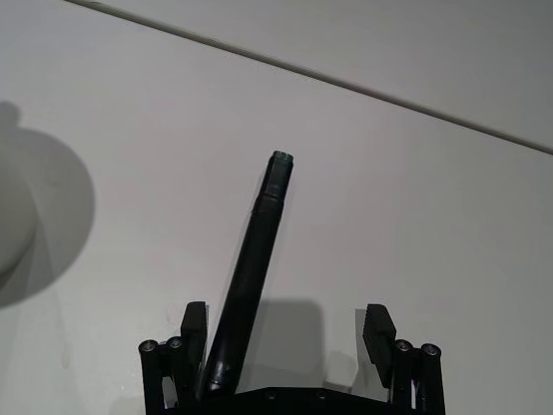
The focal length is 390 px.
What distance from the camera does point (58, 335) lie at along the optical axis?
17.3cm

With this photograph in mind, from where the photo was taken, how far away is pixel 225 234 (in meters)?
0.21

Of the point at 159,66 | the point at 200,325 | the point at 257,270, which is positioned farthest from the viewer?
the point at 159,66

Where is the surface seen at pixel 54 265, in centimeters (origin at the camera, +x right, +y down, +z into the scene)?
(-10.6, 2.8, 18.3)

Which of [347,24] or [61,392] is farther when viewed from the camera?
[347,24]

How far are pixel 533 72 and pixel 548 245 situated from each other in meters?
0.14

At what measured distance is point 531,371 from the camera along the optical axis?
21.3 cm

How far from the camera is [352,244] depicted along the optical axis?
21.8cm

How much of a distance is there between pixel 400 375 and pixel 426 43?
24.2cm

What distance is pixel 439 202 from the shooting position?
241 mm

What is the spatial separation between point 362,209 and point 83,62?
18.6 cm

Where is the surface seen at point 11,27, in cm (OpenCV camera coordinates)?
(-15.8, -10.8, 22.7)

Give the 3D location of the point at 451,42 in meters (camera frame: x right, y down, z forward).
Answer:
(0.130, -0.123, 0.294)

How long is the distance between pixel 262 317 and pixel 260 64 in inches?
6.23

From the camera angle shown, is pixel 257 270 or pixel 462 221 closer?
pixel 257 270

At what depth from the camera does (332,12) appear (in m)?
0.28

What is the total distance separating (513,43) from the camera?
308 mm

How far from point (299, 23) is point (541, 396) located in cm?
26.7

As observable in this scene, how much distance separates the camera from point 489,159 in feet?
0.86

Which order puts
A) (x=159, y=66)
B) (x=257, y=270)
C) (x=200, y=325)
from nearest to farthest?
(x=200, y=325) < (x=257, y=270) < (x=159, y=66)

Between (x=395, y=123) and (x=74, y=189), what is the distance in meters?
0.20

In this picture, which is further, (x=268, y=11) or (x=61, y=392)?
(x=268, y=11)

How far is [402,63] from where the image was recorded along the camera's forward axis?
0.909 ft
